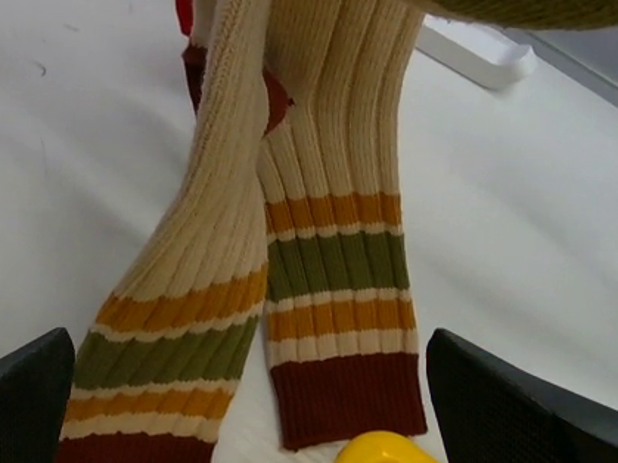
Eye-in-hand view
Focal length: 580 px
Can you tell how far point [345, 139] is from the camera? Looking through the camera, point [345, 139] is about 22.3 centimeters away.
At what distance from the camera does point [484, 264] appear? In this image, the depth of point [484, 264] is roughly 34.8 centimeters.
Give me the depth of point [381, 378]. Seen from the camera, point [381, 378] lies at a depth of 27.8 centimeters.
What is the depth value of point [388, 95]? The camera is separated from point [388, 95] by 20.9 centimeters.
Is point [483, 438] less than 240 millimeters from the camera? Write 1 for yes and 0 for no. 1
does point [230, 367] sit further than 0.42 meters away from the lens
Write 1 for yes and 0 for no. 0
